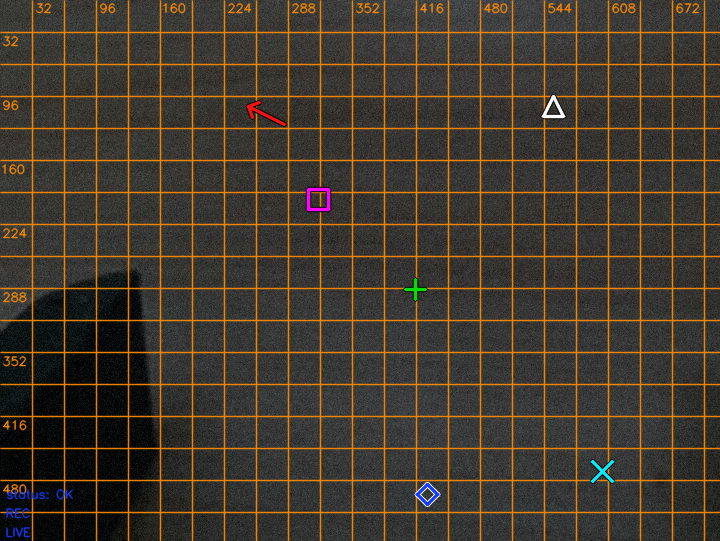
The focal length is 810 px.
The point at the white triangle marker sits 12.8 cm from the camera.
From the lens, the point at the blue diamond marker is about 10.0 cm away.
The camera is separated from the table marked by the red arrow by 13.1 cm.
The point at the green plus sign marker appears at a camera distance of 11.4 cm.
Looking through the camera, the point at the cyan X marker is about 10.0 cm away.
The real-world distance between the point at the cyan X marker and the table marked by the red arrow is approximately 7.7 cm.
